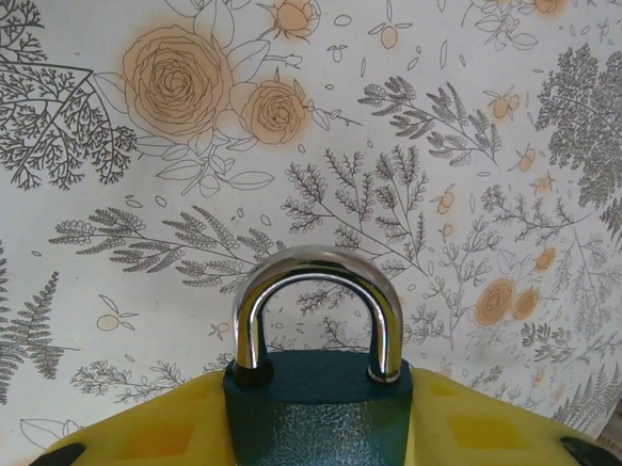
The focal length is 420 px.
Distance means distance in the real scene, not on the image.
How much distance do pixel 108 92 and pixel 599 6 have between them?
278mm

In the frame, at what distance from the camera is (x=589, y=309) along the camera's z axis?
380 millimetres

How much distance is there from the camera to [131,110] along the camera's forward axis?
15.5 centimetres

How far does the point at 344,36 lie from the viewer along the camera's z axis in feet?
0.60

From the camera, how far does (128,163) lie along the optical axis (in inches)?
6.32

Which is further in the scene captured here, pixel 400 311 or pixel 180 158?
pixel 180 158

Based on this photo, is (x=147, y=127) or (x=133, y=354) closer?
(x=147, y=127)

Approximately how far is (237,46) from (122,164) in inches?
2.52

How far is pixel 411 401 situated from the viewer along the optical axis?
0.08m

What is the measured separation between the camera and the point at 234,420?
0.08m

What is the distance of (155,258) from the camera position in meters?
0.18

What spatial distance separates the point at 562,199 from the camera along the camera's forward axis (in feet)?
0.98

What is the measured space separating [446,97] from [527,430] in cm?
19.0

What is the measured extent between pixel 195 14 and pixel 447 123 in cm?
13.8

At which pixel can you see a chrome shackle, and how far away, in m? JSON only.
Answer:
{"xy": [317, 264], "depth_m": 0.071}

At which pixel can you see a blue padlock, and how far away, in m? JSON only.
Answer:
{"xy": [316, 423], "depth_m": 0.074}

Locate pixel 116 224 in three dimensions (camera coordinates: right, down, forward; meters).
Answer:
(-0.077, -0.003, 0.166)

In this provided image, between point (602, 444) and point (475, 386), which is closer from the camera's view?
point (475, 386)

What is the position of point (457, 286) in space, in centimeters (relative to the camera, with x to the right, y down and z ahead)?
(9.9, 3.6, 27.8)
